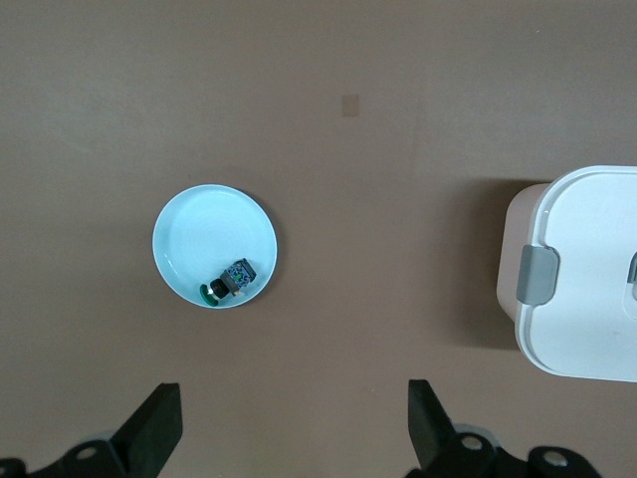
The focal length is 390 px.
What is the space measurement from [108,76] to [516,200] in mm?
592

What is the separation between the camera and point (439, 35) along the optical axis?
1.684 ft

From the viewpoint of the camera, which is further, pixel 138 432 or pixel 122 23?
pixel 122 23

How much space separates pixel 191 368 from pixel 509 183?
56.0cm

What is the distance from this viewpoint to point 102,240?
23.19 inches

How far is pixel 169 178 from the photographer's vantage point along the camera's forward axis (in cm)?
56.7

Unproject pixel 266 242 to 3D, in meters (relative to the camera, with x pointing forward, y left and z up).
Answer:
(0.570, 0.082, 0.001)

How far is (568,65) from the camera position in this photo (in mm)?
511

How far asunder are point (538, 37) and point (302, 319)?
0.511 meters

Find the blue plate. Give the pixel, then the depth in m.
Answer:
(190, 239), 0.577 m

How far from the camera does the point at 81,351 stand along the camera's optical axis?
0.624m

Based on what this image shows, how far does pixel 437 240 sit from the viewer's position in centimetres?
56.2

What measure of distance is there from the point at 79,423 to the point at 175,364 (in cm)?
20.9

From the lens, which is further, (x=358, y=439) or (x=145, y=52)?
(x=358, y=439)

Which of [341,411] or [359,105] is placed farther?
[341,411]

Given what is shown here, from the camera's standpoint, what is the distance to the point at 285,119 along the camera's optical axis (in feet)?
1.781

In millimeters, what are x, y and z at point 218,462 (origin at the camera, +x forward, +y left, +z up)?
(648, 175, -371)

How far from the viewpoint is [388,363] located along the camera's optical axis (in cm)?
60.0
